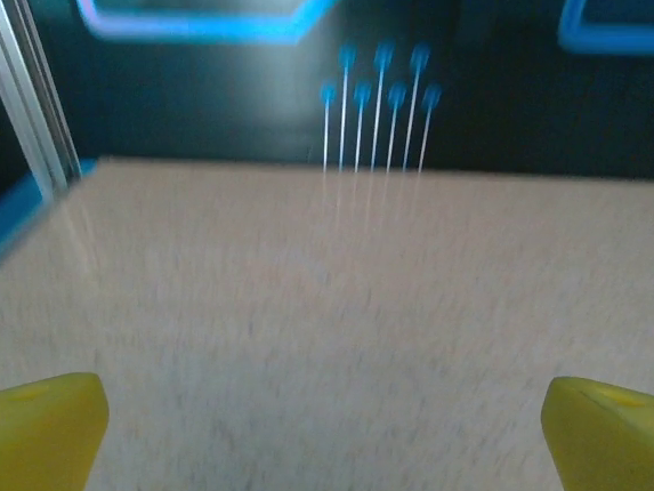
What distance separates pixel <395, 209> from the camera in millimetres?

447 millimetres

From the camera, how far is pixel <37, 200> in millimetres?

479 millimetres

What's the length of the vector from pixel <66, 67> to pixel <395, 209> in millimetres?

385 millimetres

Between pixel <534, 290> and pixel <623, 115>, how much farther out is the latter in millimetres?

111 millimetres

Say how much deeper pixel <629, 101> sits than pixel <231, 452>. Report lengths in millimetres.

215 millimetres

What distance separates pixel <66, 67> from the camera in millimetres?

467 millimetres

